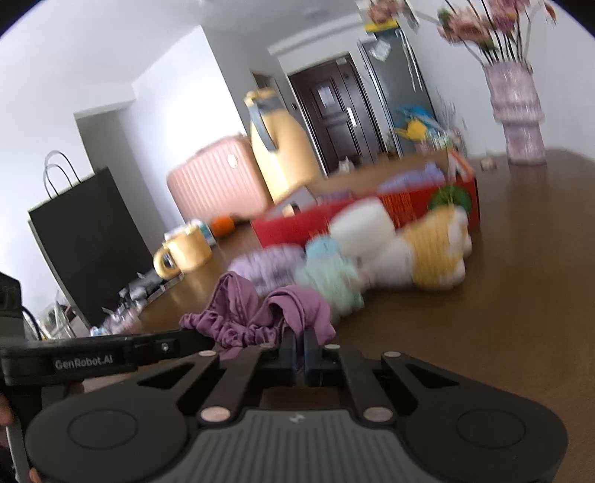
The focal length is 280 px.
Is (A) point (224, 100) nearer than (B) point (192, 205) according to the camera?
No

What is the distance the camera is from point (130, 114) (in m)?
2.906

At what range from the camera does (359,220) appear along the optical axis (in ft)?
0.834

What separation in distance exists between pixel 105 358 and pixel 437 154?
22.43 inches

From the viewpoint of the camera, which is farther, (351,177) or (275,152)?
(275,152)

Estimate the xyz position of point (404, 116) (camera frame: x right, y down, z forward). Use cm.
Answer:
(112.4, -159.9, 248.0)

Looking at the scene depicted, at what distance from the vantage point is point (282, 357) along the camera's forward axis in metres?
0.103

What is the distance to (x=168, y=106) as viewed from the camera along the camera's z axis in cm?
271.6

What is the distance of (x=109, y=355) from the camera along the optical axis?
109mm

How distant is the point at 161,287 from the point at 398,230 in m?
0.478

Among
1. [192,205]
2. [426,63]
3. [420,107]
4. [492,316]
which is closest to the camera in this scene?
[492,316]

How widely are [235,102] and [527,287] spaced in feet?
10.371

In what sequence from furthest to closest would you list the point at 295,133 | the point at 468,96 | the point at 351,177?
the point at 468,96, the point at 295,133, the point at 351,177

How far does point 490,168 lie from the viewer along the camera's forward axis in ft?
1.554

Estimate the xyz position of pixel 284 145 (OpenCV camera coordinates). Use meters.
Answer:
(-0.031, -0.276, 0.589)

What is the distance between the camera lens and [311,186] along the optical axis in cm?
59.4

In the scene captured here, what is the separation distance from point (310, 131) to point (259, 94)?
14.739 ft

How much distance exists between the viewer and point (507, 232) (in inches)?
10.53

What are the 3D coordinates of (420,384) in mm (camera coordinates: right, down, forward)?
(37, 35, 72)

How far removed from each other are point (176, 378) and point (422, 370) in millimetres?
84

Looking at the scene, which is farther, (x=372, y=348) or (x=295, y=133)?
(x=295, y=133)

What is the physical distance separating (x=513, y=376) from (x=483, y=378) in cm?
2.2

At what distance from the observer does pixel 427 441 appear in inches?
1.86
